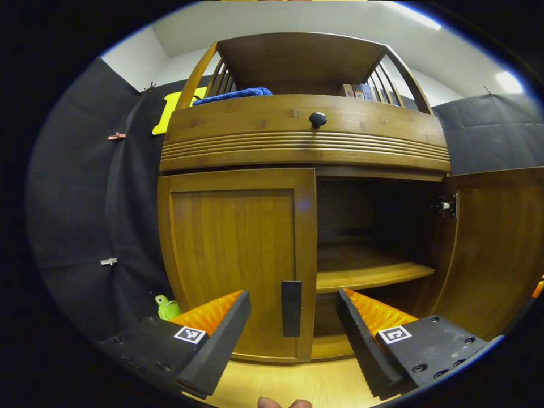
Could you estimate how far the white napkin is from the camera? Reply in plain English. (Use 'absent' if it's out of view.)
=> absent
Is a dark knob visible? Return a boolean.
=> true
How far away from the viewer does the point at [181, 251] sit? Reply in plain English.
=> About 11.1 inches from the camera.
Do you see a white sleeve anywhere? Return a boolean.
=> false
Can you tell how far the black handle at [291, 308] is from the camera? Reply in plain English. (Use 'absent' if it's out of view.)
=> I'd estimate 9.0 inches.
Locate a blue cloth with one point. (Use 'absent' if it's out of view.)
=> [234, 94]
Does the point at [308, 216] lie farther from the camera than the green toy? Return a boolean. (Use 'absent' if it's out of view.)
=> false
